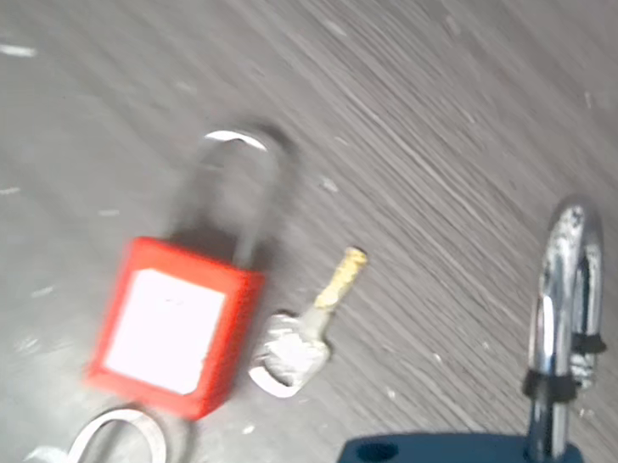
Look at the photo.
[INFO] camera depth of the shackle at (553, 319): 2.9 in
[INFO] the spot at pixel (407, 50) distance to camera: 8.0 in
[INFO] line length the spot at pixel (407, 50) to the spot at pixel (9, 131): 5.6 in
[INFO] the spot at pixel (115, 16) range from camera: 9.0 in
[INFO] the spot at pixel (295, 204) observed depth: 8.3 in
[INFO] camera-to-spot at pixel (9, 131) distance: 9.3 in
